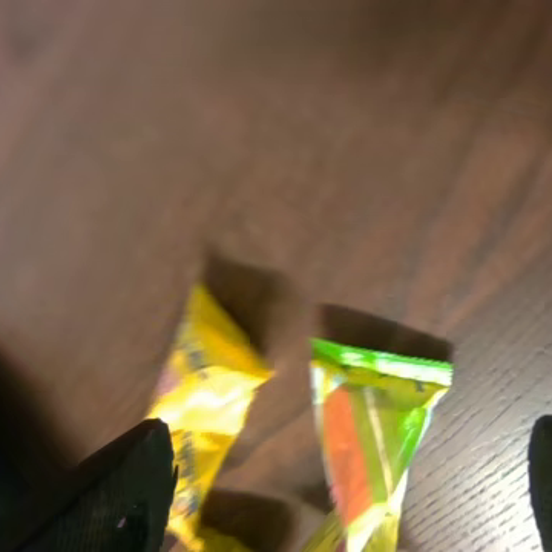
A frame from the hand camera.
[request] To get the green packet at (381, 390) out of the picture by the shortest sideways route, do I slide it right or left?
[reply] right
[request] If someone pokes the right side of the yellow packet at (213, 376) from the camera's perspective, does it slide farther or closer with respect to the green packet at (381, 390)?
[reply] farther
